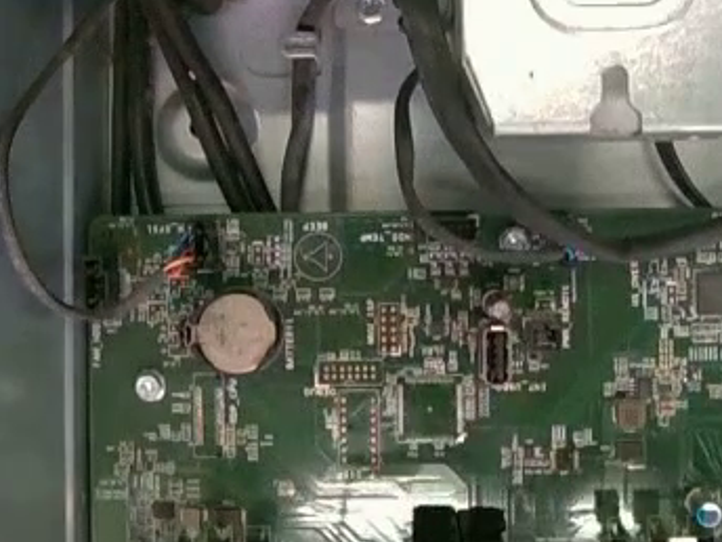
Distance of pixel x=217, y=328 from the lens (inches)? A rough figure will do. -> 8 inches
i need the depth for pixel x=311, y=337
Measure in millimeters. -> 217 millimeters
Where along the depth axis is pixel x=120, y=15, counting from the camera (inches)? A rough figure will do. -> 9 inches
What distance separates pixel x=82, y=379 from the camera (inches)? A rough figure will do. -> 9 inches
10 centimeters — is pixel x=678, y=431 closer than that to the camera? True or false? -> false
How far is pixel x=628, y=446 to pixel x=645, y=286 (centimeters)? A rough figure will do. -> 4 centimeters
